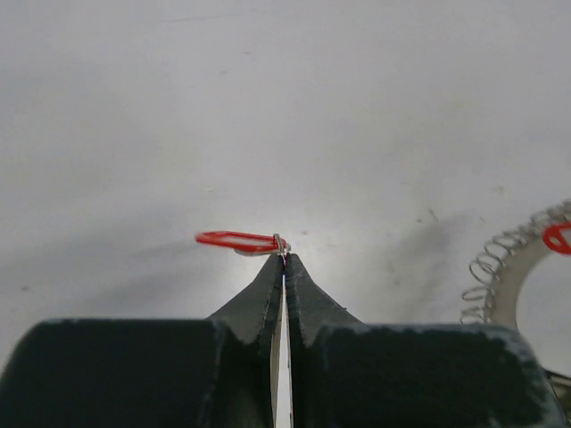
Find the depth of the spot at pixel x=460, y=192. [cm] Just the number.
33.3
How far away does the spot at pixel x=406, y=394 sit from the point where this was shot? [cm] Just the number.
3.0
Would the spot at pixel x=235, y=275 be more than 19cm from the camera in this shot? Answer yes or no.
yes
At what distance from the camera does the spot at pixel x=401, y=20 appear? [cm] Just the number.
34.2
